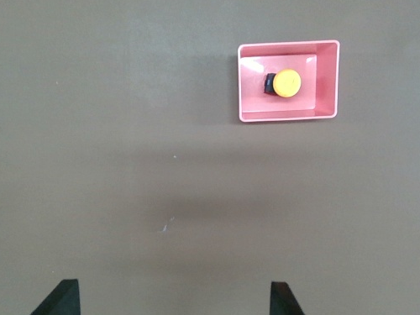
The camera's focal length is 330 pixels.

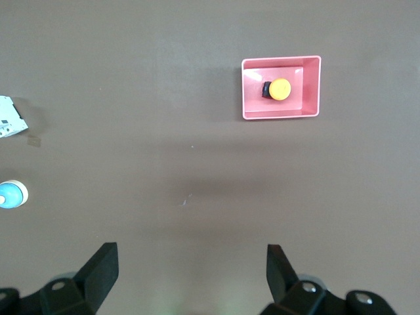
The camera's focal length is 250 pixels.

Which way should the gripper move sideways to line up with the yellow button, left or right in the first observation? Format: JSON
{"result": "right"}
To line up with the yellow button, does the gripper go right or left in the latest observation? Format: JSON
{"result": "right"}
